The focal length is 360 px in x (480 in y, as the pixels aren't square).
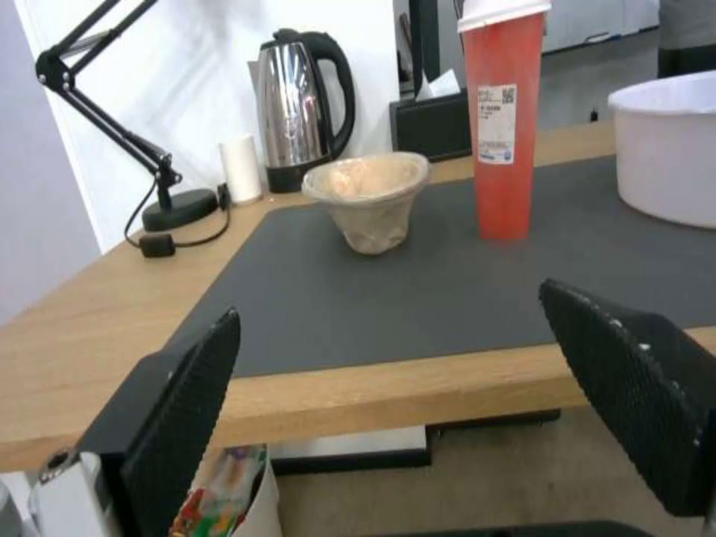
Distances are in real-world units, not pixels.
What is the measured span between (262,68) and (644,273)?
2.178 feet

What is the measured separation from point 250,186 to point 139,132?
389 millimetres

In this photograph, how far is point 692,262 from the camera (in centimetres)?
31.9

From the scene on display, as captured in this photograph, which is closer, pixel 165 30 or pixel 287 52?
pixel 287 52

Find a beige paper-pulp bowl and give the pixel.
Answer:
(369,195)

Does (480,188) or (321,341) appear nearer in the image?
(321,341)

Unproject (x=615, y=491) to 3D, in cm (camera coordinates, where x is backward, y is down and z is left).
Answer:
(-103.0, 46.9, -73.4)

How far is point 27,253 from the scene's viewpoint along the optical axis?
0.851 metres

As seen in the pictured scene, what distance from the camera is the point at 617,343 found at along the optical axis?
83 millimetres

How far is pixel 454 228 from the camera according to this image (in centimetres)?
46.3

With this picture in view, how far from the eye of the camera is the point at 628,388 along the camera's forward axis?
8.0cm

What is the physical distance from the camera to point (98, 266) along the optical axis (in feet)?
1.952

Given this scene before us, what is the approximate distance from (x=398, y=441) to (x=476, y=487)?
0.259m

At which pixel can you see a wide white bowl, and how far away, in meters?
[667, 145], 0.353 meters

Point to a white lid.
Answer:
(503, 12)

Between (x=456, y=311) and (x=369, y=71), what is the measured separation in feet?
2.031

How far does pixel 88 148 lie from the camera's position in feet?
2.994

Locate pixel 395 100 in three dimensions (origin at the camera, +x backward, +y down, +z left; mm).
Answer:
(-829, -296, -85)

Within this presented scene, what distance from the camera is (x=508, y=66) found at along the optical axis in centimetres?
34.3

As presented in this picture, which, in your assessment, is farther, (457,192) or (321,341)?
(457,192)
